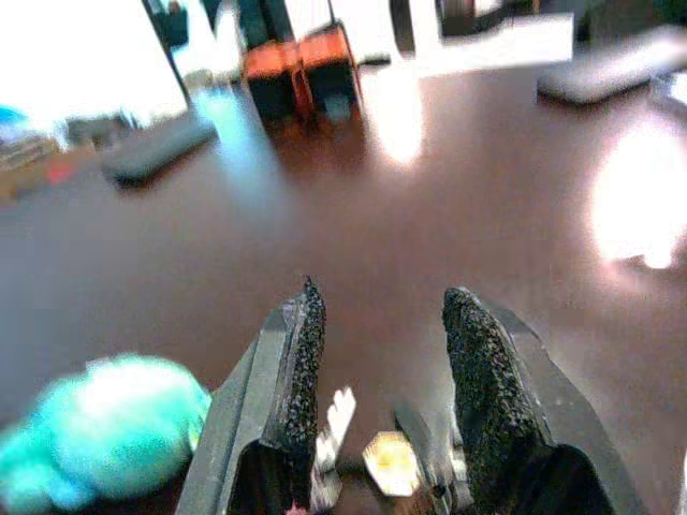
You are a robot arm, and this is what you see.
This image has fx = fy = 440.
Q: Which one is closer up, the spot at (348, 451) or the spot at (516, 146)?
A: The spot at (348, 451).
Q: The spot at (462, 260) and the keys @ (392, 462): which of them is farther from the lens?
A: The spot at (462, 260).
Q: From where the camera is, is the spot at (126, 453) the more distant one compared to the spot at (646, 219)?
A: Nope.
